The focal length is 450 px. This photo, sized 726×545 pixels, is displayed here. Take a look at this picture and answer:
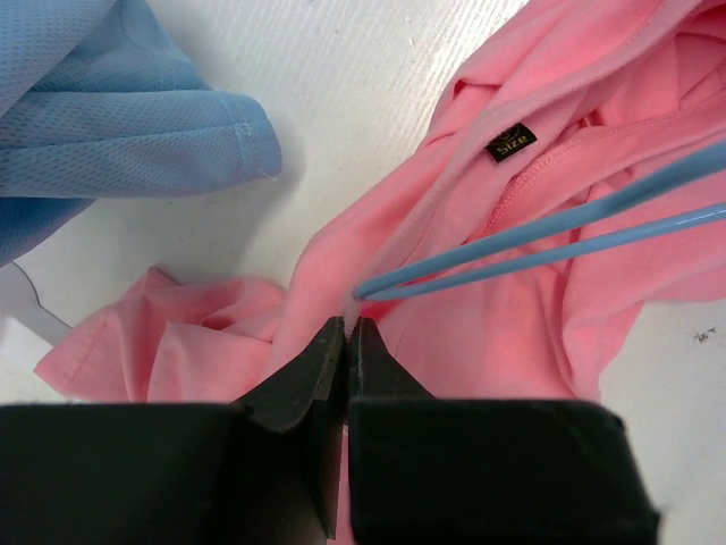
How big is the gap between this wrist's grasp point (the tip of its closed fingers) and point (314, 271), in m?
0.042

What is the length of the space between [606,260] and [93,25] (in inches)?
7.60

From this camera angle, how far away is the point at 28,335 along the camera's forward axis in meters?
0.255

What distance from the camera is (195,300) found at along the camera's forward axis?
0.234 m

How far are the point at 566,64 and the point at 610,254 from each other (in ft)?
0.245

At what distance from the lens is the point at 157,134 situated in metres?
0.135

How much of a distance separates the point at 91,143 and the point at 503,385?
0.609 ft

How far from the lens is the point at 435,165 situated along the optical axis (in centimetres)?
17.5

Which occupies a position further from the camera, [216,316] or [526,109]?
[216,316]

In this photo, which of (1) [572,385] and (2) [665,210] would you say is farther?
(1) [572,385]

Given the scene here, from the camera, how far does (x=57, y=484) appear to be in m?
0.030

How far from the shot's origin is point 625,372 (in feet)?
0.713

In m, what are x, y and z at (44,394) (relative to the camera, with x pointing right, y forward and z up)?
(-0.209, 0.285, -0.075)

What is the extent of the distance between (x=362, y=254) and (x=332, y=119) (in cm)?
7.6

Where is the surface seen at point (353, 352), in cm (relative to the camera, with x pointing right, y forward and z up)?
(-0.3, 11.0, -1.8)

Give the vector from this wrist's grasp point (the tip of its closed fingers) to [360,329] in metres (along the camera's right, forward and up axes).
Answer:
(0.004, -0.023, 0.002)

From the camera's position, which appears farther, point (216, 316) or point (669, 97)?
point (216, 316)

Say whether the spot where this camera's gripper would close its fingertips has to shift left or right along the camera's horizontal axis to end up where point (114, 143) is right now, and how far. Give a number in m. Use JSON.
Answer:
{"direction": "left", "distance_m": 0.065}

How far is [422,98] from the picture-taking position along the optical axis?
20.4 centimetres

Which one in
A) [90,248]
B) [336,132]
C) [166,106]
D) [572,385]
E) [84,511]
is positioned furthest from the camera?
[90,248]

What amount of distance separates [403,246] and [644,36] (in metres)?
0.110

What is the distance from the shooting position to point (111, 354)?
233mm

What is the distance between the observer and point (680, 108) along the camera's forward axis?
178 mm

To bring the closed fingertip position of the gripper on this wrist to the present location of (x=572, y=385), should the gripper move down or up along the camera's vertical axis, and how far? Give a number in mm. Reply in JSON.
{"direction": "down", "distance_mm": 30}

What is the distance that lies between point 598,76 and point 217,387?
0.199 meters

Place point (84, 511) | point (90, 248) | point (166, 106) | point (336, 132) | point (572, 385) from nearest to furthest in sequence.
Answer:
point (84, 511)
point (166, 106)
point (572, 385)
point (336, 132)
point (90, 248)

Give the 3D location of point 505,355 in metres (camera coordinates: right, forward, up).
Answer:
(0.064, 0.205, -0.036)
